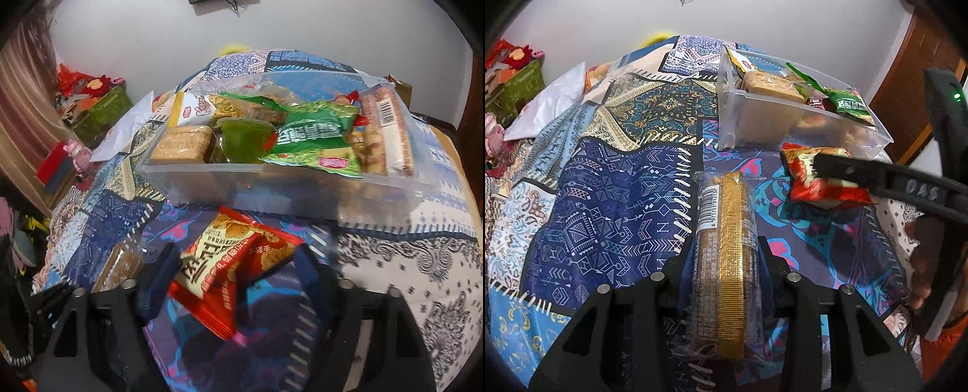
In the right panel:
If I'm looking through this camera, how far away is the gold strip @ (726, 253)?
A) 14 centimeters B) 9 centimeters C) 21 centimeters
B) 9 centimeters
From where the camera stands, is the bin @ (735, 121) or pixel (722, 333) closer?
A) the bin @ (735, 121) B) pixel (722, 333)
B) pixel (722, 333)
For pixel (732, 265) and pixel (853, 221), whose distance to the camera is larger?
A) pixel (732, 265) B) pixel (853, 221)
B) pixel (853, 221)
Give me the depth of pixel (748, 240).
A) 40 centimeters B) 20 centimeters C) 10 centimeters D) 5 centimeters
C) 10 centimeters
